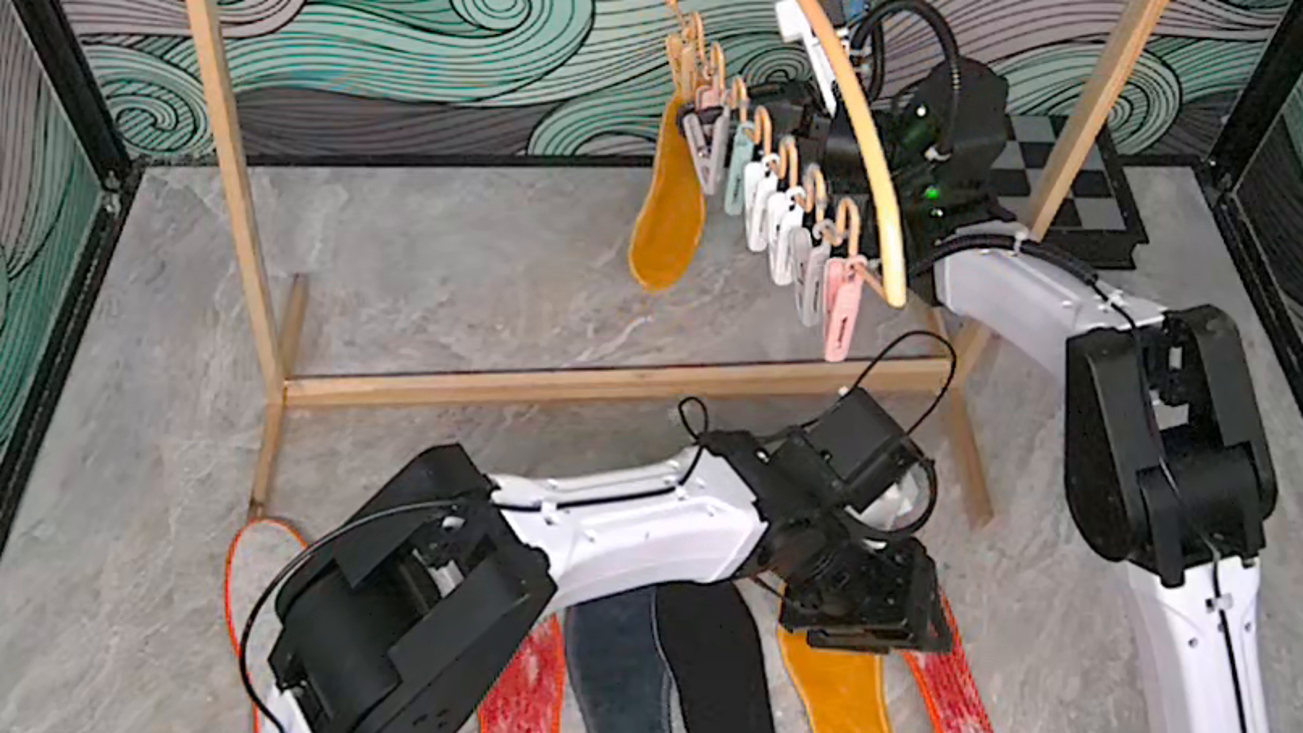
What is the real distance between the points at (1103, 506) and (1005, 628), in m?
0.323
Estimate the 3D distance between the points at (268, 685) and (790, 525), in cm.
44.2
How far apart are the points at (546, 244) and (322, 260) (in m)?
0.222
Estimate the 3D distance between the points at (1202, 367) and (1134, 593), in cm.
13.2
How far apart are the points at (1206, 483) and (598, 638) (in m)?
0.460
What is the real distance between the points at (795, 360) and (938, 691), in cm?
33.3
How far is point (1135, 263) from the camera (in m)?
1.145
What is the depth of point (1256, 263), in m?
1.217
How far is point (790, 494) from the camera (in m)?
0.687
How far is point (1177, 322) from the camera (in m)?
0.648
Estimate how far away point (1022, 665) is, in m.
0.894
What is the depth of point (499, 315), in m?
1.110
